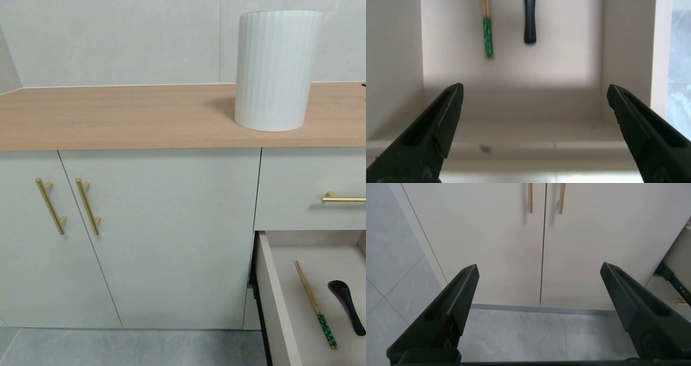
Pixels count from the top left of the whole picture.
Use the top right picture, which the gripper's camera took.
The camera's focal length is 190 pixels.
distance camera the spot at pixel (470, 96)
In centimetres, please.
36 cm
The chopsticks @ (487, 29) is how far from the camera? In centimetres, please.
35 cm
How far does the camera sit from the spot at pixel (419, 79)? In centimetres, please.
34 cm
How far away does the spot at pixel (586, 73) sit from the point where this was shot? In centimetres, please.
36 cm
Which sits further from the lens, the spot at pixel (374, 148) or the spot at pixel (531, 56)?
the spot at pixel (531, 56)
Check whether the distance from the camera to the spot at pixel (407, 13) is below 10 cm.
no
